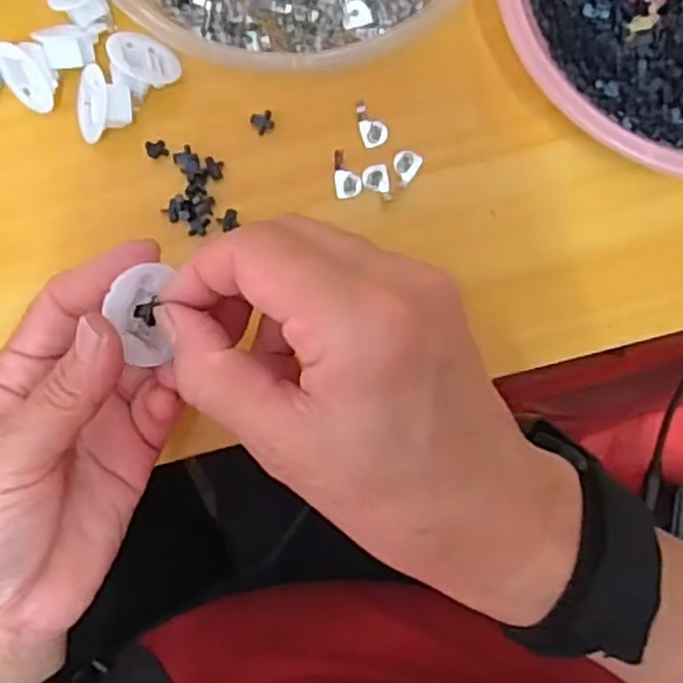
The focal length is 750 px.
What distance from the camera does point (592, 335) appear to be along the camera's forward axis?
0.339 m

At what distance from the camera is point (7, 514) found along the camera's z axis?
0.735ft

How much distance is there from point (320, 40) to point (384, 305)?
186 mm

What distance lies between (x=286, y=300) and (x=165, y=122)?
0.559ft

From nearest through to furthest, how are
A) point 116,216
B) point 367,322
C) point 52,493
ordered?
point 367,322
point 52,493
point 116,216

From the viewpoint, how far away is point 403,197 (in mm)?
338

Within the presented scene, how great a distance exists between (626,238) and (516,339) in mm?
66

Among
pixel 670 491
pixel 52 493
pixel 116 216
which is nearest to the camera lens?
pixel 52 493

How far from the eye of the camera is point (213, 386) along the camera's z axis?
0.689 feet

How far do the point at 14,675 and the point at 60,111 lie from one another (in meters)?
0.228

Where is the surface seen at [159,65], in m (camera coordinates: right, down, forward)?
(-0.081, -0.122, 0.316)

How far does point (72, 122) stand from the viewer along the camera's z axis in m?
0.322

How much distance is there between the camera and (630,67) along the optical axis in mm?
334

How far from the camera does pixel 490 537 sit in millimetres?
210

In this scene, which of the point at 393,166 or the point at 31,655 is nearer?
the point at 31,655

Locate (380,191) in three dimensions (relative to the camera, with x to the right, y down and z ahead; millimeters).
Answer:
(16, -68, 334)

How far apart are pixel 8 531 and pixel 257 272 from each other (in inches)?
4.51

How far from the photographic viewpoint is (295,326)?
0.628 ft

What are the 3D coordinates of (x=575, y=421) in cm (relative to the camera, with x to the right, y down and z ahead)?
(20.0, 6.7, 67.9)

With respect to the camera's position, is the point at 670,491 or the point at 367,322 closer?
the point at 367,322

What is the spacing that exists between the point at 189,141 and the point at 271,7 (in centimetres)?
6.9

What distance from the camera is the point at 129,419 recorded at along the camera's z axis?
269mm
